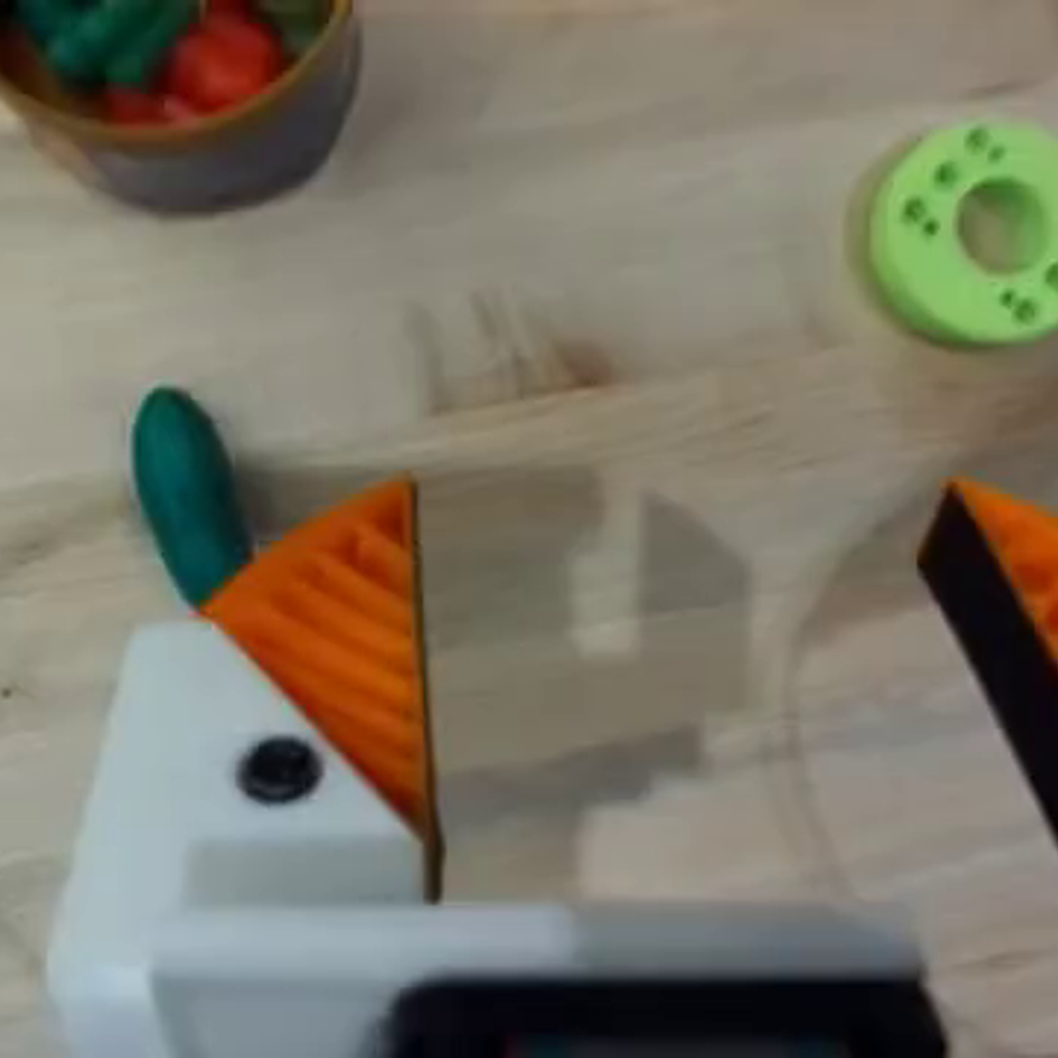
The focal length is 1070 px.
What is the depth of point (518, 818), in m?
0.406
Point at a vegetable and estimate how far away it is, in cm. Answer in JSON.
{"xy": [183, 492], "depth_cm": 38.3}
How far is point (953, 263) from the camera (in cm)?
43.1
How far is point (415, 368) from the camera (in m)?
0.437
